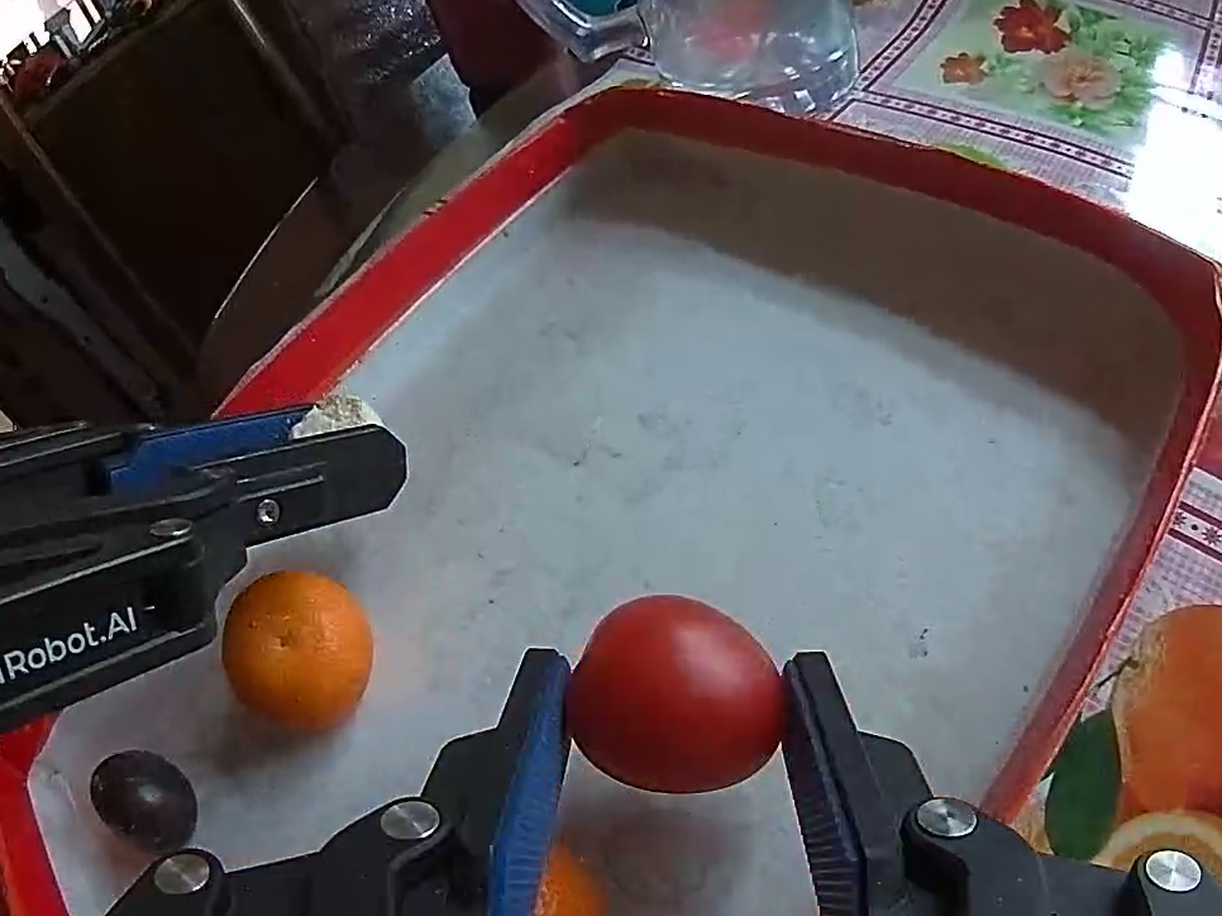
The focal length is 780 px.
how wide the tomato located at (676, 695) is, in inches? about 1.3 in
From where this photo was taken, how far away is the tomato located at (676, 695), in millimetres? about 108 mm
